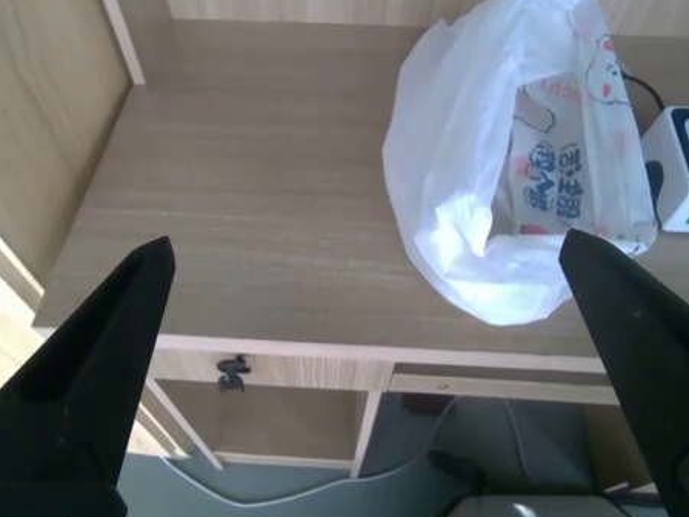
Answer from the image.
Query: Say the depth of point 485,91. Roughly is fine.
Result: Approximately 40 centimetres.
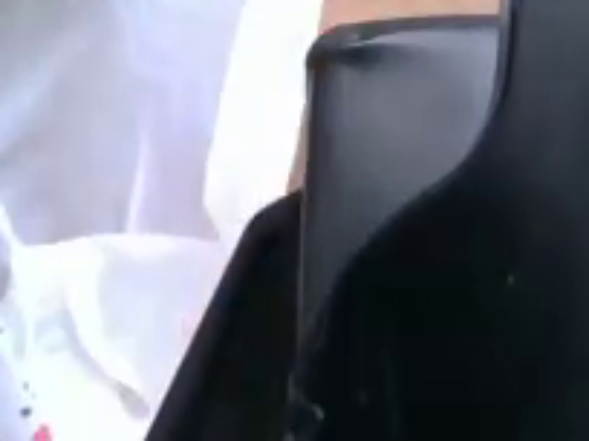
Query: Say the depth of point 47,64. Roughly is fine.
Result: Approximately 52 centimetres.
